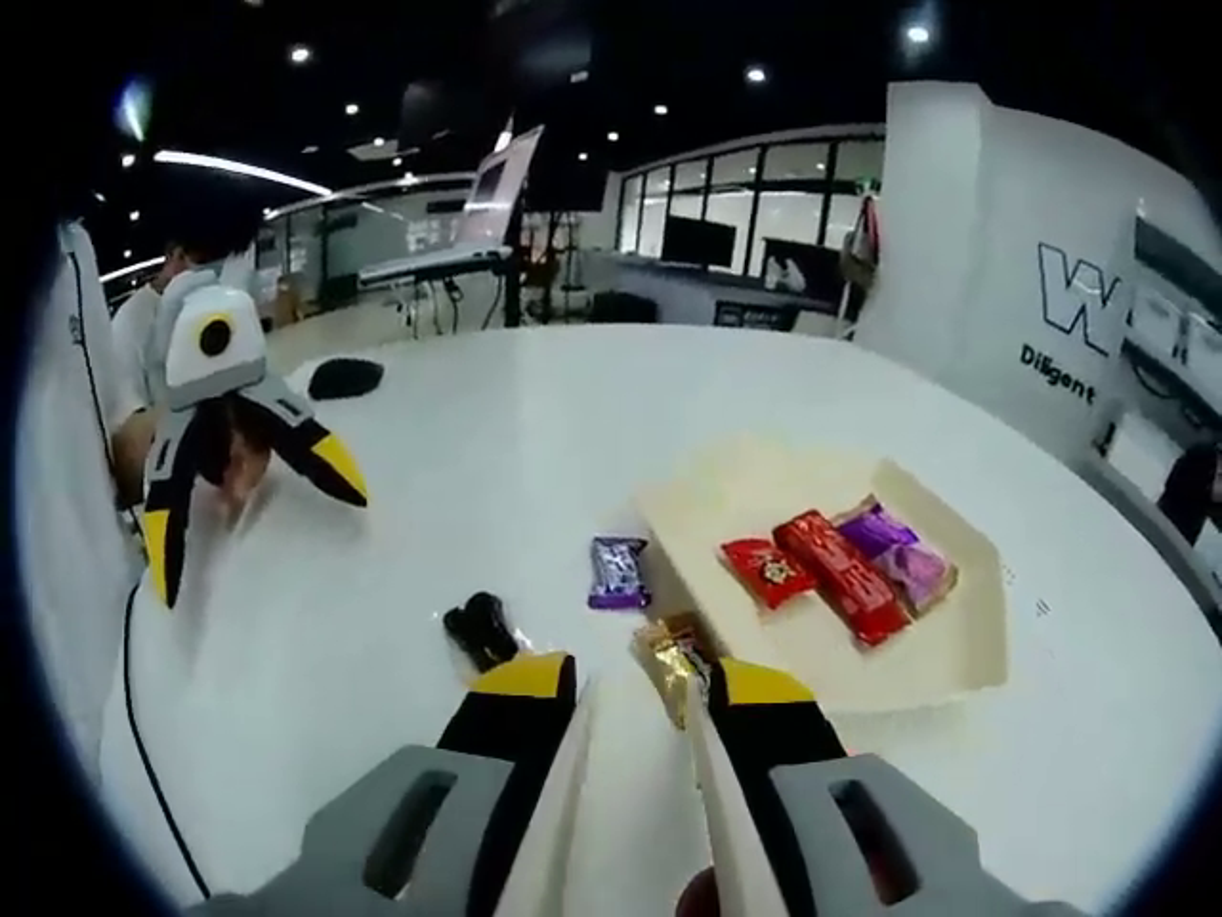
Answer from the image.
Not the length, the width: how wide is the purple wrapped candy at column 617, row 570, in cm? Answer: About 2.3 centimeters.
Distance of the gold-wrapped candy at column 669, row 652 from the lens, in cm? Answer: About 14.6 centimeters.
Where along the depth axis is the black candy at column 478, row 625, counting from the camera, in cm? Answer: About 14.5 centimeters.
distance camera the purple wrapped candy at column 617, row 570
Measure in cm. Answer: About 18.1 centimeters.
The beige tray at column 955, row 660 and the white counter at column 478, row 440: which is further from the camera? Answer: The white counter.
